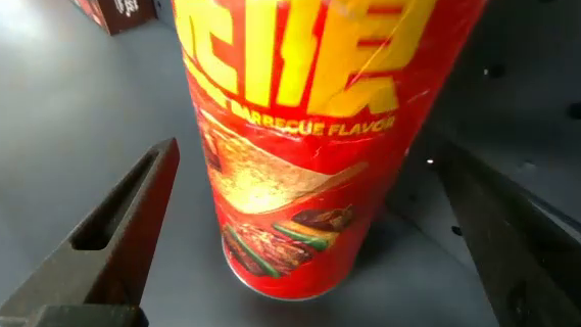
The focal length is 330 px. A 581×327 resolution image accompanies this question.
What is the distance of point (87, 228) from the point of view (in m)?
0.079

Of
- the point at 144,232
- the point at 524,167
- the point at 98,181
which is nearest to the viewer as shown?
the point at 144,232

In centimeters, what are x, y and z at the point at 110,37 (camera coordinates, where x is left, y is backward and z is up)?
(16.8, -30.7, 11.8)

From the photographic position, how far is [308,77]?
6.0cm

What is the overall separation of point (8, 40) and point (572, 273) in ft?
1.351

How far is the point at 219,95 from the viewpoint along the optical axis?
0.233 feet

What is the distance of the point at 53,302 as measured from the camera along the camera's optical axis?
0.204 ft

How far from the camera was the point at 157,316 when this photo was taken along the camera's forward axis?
158mm

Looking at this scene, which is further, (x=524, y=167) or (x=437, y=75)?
(x=524, y=167)

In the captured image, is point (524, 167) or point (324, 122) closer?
point (324, 122)

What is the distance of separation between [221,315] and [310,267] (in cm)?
6.4

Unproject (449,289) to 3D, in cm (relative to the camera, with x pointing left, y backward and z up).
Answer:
(-8.2, -17.4, -6.5)

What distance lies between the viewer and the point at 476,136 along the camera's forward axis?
0.134 m

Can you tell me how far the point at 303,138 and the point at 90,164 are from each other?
193 millimetres

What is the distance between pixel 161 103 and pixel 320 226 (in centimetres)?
19.6

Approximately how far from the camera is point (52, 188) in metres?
0.199

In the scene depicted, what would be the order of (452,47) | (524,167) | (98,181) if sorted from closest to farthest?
(452,47) → (524,167) → (98,181)

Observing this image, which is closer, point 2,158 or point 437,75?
point 437,75

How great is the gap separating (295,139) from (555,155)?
102 millimetres

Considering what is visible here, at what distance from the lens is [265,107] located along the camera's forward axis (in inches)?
2.65

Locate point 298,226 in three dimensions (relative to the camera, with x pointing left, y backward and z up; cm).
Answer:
(-0.2, -10.0, -1.9)

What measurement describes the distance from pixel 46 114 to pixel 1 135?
0.030 m

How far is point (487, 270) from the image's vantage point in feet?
0.302
